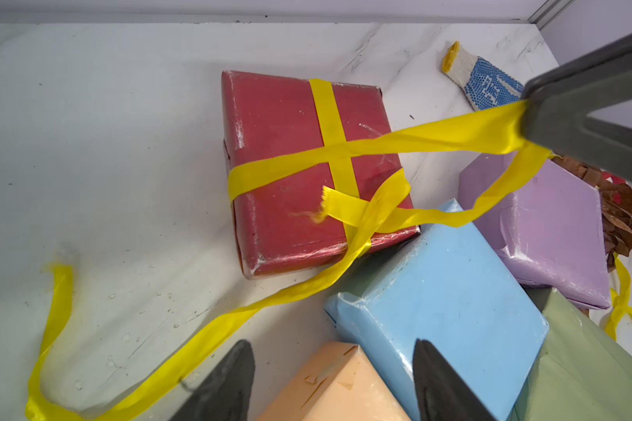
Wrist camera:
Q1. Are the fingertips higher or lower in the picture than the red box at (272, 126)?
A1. Lower

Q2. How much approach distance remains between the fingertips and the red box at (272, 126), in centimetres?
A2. ~13.2 centimetres

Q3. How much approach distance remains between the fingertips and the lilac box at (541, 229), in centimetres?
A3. ~15.6 centimetres

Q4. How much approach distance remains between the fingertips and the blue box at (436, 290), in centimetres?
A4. ~8.6 centimetres

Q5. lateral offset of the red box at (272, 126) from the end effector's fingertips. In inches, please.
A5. 1.9 inches left

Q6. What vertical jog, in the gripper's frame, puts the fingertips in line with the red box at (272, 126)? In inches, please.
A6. 2.0 inches up

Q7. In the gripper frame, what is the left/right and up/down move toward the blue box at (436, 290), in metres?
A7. 0.073 metres right; 0.053 metres down

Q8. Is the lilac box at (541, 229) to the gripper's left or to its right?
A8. Right

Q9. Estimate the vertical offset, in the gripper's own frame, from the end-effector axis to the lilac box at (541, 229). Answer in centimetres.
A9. 4.7 centimetres down

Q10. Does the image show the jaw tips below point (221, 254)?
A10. Yes

